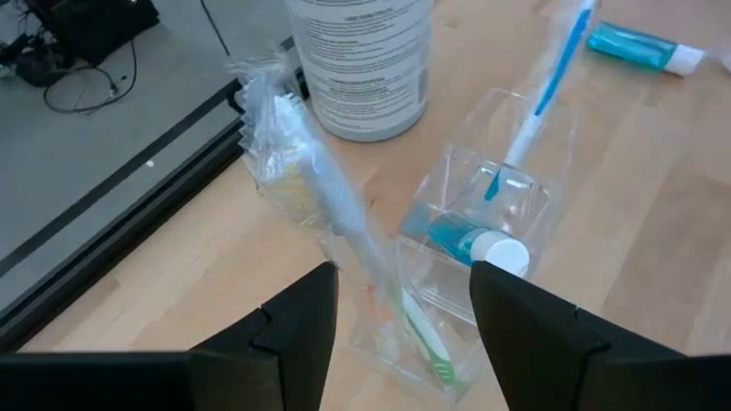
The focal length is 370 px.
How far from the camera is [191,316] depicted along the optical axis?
261 millimetres

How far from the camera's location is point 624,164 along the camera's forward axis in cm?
29.0

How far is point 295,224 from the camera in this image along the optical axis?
0.956 feet

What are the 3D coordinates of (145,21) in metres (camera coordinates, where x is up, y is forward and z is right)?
(1.024, 1.992, -1.213)

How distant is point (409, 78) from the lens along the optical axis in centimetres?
28.1

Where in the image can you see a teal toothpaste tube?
(458, 242)

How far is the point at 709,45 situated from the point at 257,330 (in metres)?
0.479

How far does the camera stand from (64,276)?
0.266 metres

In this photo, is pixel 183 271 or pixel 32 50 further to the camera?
pixel 32 50

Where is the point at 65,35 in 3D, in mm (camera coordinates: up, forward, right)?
(840, 1774, -1468)

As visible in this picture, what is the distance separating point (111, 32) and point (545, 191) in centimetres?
235.7

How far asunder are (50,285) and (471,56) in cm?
40.8

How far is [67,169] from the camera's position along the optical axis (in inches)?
60.01

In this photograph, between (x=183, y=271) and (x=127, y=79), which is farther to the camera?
(x=127, y=79)

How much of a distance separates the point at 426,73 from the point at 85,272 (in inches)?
11.91

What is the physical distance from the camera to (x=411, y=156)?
0.315 m

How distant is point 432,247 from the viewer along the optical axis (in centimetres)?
27.1

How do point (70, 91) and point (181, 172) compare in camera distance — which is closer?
point (181, 172)

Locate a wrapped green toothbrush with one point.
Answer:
[331, 206]
